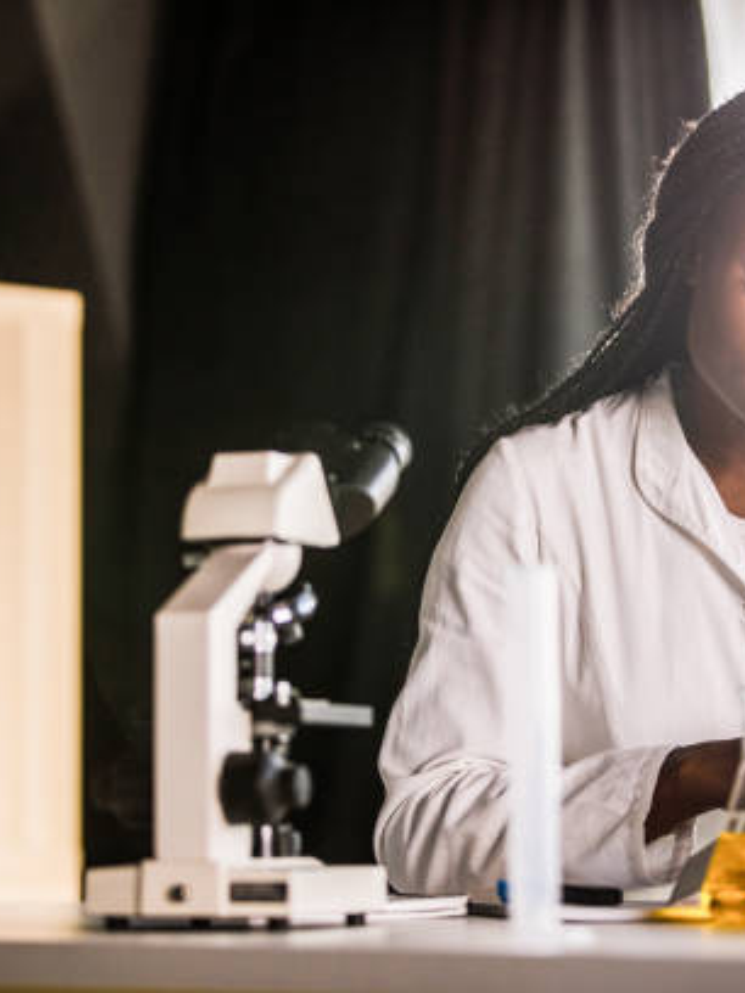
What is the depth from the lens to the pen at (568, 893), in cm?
180.2
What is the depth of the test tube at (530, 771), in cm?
129.3
